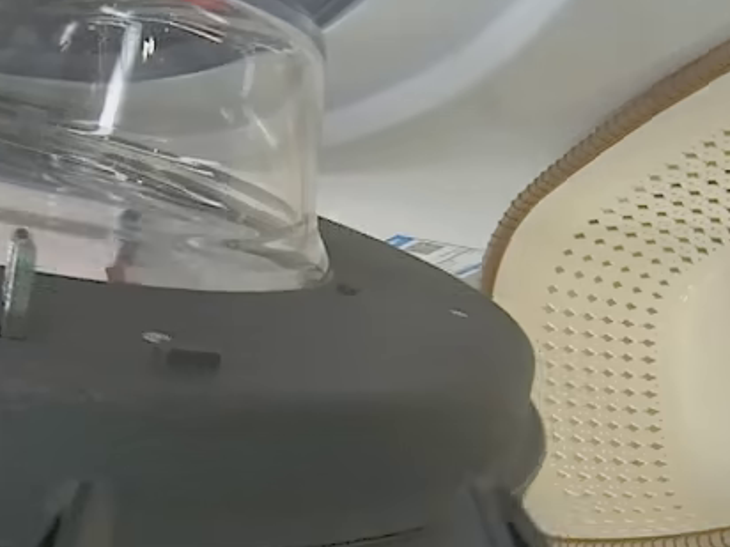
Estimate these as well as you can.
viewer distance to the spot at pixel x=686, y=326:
63 centimeters
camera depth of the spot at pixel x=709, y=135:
52 centimeters
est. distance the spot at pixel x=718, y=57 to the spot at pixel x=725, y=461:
26 centimeters
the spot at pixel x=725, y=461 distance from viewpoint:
58 centimeters
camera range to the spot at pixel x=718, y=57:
47 centimeters
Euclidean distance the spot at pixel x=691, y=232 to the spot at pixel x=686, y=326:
7 centimeters
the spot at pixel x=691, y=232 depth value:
60 centimeters
